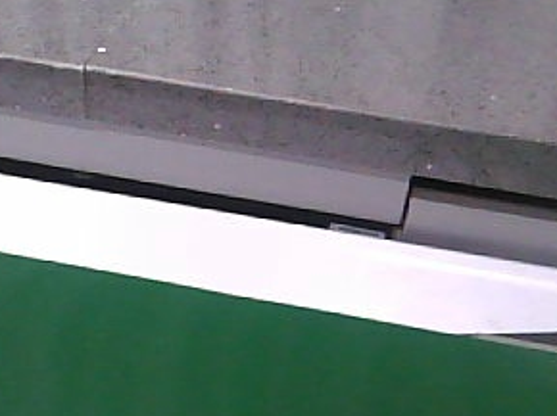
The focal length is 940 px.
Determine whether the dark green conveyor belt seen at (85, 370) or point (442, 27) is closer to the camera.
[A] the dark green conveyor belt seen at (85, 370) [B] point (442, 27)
[A]
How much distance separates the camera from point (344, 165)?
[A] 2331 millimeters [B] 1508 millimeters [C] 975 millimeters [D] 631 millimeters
[D]
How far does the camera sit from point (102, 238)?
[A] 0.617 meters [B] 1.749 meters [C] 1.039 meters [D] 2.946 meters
[A]
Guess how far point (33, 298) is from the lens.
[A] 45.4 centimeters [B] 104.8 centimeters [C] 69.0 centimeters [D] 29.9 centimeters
[A]
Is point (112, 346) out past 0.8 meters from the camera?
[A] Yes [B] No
[B]
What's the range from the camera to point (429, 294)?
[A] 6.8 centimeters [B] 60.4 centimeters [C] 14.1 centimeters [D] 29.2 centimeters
[B]
